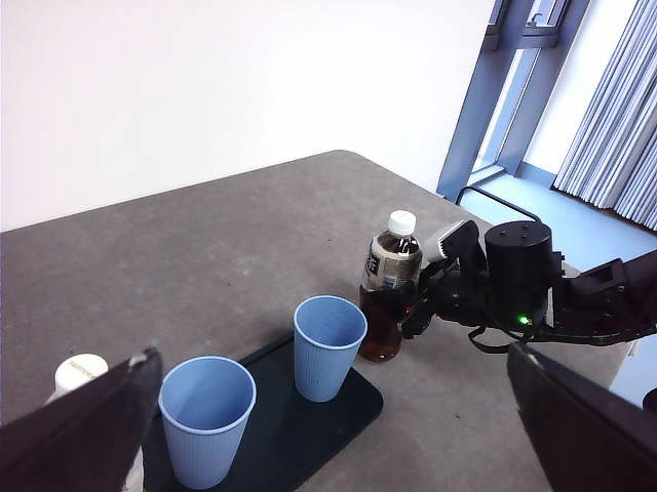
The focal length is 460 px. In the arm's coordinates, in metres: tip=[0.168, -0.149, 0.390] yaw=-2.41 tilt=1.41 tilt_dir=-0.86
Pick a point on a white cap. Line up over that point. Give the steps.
White cap: at (402, 220)
Where the gripper would land: below the picture
Gap right in the picture ≈ 0.096 m
Gap up in the picture ≈ 0.396 m
Picture right, in the arm's axes = (cos(yaw), sin(yaw)) = (cos(-2.41), sin(-2.41)) = (-0.744, -0.668)
Picture up, in the arm's axes = (-sin(yaw), cos(yaw)) = (0.668, -0.744)
Move = gap right × picture right + gap up × picture up = 0.096 × (-0.744, -0.668) + 0.396 × (0.668, -0.744) = (0.193, -0.359) m
New position = tip + move = (0.168, -0.149) + (0.193, -0.359) = (0.361, -0.508) m
Length of the move = √(0.193² + (-0.359)²) = 0.408 m
Already lined up (within 0.02 m)? 0.408 ≥ 0.02, so no
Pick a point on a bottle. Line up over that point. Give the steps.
Bottle: at (393, 261)
Where the gripper would land: below the picture
Gap right in the picture ≈ 0.092 m
Gap up in the picture ≈ 0.375 m
Picture right, in the arm's axes = (cos(yaw), sin(yaw)) = (cos(-2.41), sin(-2.41)) = (-0.744, -0.668)
Picture up, in the arm's axes = (-sin(yaw), cos(yaw)) = (0.668, -0.744)
Move = gap right × picture right + gap up × picture up = 0.092 × (-0.744, -0.668) + 0.375 × (0.668, -0.744) = (0.182, -0.340) m
New position = tip + move = (0.168, -0.149) + (0.182, -0.340) = (0.350, -0.489) m
Length of the move = √(0.182² + (-0.340)²) = 0.386 m
Already lined up (within 0.02 m)? 0.386 ≥ 0.02, so no
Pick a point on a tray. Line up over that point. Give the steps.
Tray: at (293, 435)
Where the gripper would land: below the picture
Gap right in the picture ≈ -0.002 m
Gap up in the picture ≈ 0.255 m
Picture right, in the arm's axes = (cos(yaw), sin(yaw)) = (cos(-2.41), sin(-2.41)) = (-0.744, -0.668)
Picture up, in the arm's axes = (-sin(yaw), cos(yaw)) = (0.668, -0.744)
Move = gap right × picture right + gap up × picture up = -0.002 × (-0.744, -0.668) + 0.255 × (0.668, -0.744) = (0.172, -0.188) m
New position = tip + move = (0.168, -0.149) + (0.172, -0.188) = (0.340, -0.337) m
Length of the move = √(0.172² + (-0.188)²) = 0.255 m
Already lined up (within 0.02 m)? 0.255 ≥ 0.02, so no
